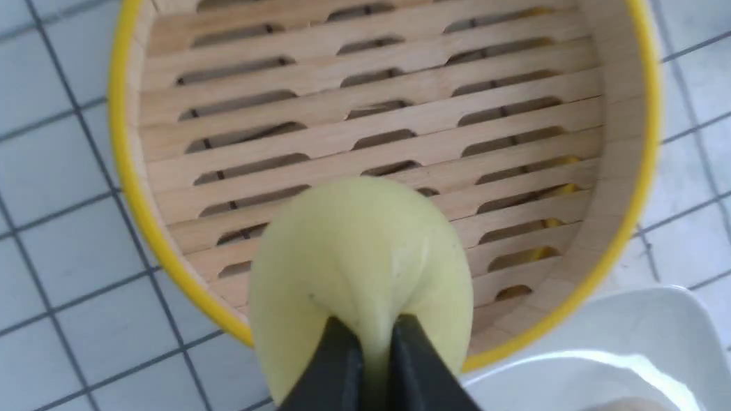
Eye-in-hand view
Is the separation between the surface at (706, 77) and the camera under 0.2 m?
No.
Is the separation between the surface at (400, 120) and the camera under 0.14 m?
No.
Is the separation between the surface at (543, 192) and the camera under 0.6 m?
Yes.
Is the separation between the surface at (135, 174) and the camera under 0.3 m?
Yes.
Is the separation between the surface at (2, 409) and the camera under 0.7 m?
Yes.
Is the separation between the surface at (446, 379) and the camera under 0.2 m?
Yes.
